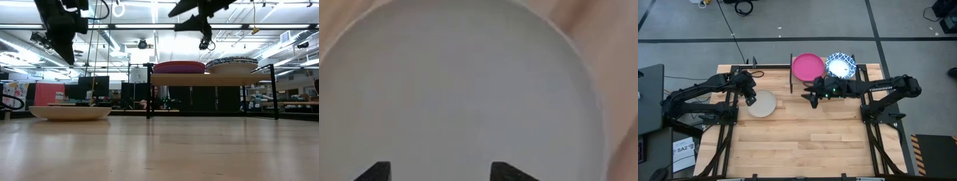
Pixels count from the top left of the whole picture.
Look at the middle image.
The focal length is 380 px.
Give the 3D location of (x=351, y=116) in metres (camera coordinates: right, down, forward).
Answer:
(-0.090, 0.018, 0.256)

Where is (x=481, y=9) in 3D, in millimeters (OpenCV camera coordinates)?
(1, -56, 272)

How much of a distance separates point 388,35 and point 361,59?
2.7 cm

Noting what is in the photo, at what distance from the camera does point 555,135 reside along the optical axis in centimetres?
28.3

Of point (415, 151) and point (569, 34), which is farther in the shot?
point (569, 34)

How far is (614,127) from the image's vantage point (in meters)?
0.293

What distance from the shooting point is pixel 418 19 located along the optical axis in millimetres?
274

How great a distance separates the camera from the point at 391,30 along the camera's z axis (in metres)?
0.269

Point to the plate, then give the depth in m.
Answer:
(452,125), 0.270 m

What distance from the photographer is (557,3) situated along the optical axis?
11.72 inches

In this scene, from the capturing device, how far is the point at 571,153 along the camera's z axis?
0.284 meters

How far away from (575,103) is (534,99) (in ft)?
0.099

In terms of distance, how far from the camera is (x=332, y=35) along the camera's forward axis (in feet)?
0.857

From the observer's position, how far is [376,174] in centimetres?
9.2

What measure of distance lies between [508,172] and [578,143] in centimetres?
19.7

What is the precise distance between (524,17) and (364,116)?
131 mm
